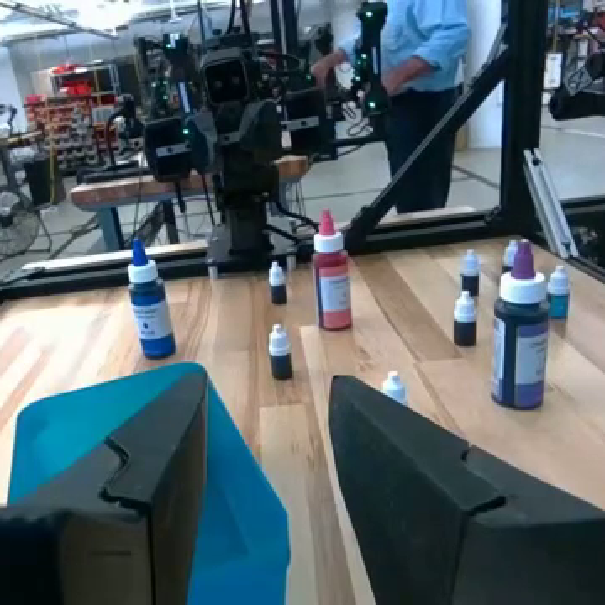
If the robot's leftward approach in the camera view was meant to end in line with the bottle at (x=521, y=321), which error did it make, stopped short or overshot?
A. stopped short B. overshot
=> B
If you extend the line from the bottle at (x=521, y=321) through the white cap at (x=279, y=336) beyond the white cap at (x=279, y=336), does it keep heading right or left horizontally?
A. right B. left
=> B
